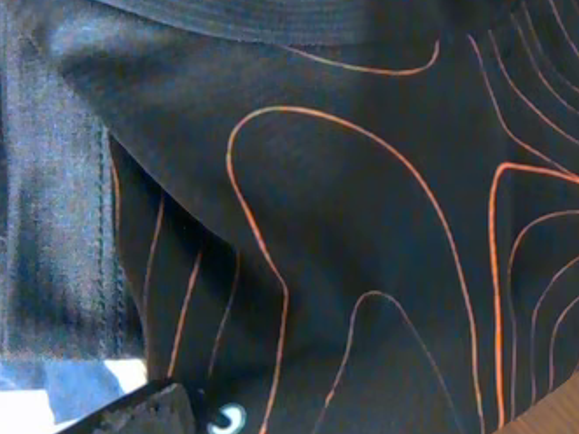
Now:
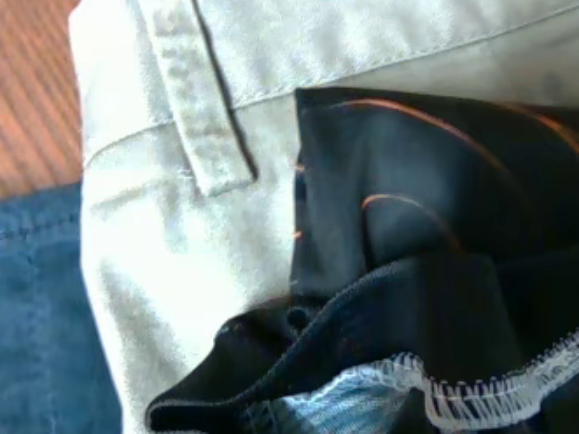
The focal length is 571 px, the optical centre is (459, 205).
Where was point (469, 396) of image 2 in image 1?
moved
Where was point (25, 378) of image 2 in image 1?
out of view
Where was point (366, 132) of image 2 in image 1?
out of view
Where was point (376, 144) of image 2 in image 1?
out of view
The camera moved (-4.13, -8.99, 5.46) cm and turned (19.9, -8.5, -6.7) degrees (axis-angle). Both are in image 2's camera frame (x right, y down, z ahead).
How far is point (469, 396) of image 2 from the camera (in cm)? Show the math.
Match in image 1: it moved, so can't triangulate
Depth ~ 7.8 cm
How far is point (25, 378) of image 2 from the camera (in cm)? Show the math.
Match in image 1: out of view, so can't triangulate
Depth ~ 14.2 cm
